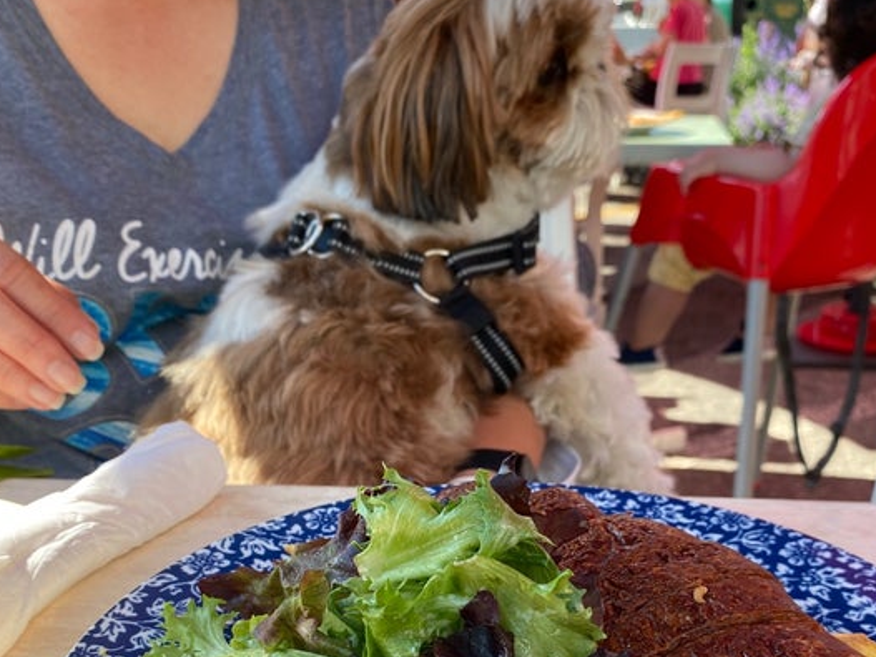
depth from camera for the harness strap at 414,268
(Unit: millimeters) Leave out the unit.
952
